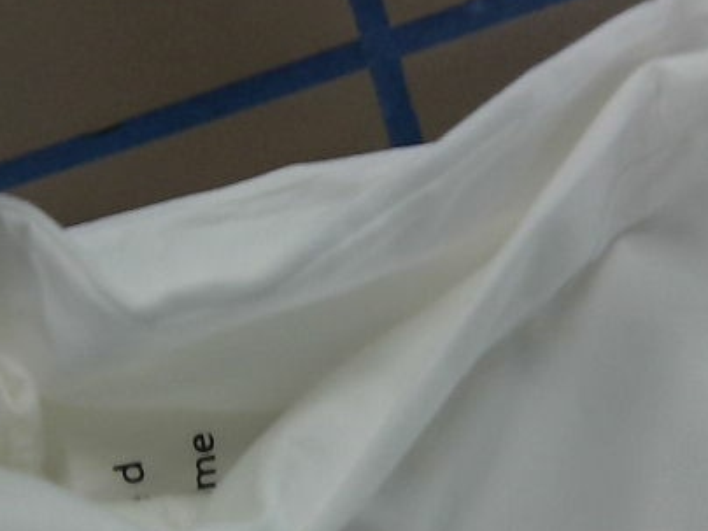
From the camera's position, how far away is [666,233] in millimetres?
222

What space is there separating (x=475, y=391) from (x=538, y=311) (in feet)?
0.094

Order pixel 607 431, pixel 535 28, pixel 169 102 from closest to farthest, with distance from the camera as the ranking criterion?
pixel 607 431, pixel 535 28, pixel 169 102

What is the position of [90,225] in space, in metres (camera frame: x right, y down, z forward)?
(-0.084, -0.013, 0.257)

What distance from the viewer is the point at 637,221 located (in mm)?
223

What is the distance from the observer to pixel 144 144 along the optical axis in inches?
10.33

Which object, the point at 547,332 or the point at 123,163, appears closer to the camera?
the point at 547,332

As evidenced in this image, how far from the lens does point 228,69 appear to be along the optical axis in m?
0.259

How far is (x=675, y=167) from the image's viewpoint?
0.220 m

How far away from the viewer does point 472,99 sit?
242 millimetres

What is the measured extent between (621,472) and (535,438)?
2.4cm

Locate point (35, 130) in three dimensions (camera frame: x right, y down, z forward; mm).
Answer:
(-107, -45, 271)

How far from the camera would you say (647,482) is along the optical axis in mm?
216

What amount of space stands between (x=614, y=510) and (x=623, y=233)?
0.245ft

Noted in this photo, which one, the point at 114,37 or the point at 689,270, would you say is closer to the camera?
the point at 689,270

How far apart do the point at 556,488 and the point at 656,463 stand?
2.7 cm

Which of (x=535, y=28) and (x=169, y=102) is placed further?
(x=169, y=102)

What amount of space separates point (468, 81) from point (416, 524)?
0.130m

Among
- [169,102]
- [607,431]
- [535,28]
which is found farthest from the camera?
[169,102]

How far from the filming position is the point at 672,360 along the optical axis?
218 millimetres

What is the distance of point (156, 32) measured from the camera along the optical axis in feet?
0.872

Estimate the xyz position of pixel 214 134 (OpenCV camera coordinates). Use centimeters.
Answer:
(-4.4, -4.2, 25.8)
